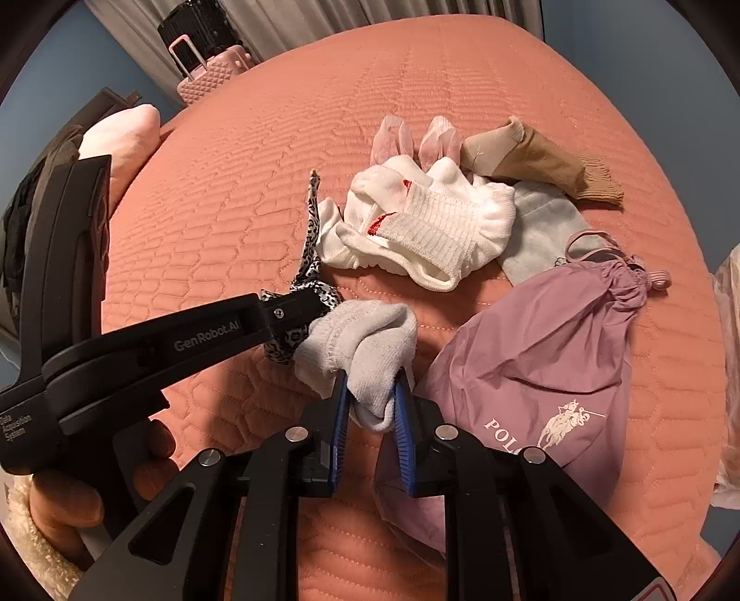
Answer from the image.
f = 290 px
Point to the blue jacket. I can't answer that: there isn't a blue jacket in the photo.
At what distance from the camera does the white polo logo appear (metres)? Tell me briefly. Looks like 0.10 m.
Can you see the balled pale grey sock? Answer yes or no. yes
